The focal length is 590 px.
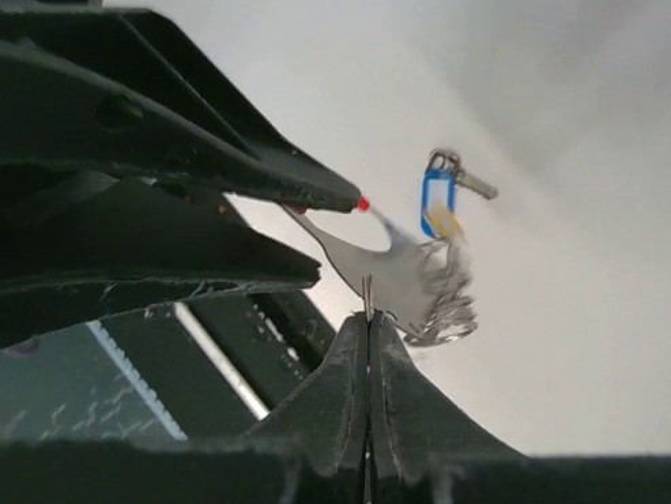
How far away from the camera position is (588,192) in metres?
0.390

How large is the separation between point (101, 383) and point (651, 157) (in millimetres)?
459

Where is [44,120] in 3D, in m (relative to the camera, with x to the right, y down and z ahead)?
(-0.051, -0.023, 0.107)

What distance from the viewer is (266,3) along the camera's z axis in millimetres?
453

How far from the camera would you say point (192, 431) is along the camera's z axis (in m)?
0.479

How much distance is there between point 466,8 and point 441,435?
1.295 feet

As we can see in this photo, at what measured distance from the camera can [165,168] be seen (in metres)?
0.133

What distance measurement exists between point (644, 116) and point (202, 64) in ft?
1.048

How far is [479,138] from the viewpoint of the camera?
41.0 centimetres

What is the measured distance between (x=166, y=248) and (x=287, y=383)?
317 mm

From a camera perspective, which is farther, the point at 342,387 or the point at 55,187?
the point at 55,187

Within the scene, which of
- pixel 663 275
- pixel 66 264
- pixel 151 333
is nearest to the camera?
pixel 66 264

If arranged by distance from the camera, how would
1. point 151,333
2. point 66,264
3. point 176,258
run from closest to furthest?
point 66,264
point 176,258
point 151,333

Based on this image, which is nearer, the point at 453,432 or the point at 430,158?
the point at 453,432

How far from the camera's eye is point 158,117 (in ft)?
0.412

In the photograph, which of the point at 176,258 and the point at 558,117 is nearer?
the point at 176,258

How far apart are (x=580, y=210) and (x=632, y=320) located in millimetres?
83

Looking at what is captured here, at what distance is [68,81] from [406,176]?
1.102 feet

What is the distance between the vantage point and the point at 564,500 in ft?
0.099

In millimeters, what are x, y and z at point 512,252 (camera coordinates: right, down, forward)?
(125, 1, 406)

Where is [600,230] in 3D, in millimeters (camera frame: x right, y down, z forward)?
(181, -14, 388)

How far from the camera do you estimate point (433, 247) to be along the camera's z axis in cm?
42.0

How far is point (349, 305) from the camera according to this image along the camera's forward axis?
443 millimetres
